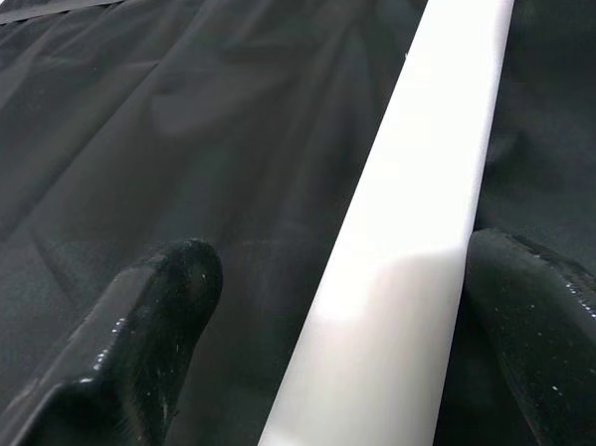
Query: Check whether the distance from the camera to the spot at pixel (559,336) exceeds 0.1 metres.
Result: no
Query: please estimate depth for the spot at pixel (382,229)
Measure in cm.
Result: Around 10.7 centimetres.
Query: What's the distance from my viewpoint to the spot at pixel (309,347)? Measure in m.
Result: Looks like 0.097 metres.
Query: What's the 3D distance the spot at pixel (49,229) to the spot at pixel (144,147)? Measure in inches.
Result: Just about 2.3 inches.
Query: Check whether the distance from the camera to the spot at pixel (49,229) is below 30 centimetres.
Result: yes
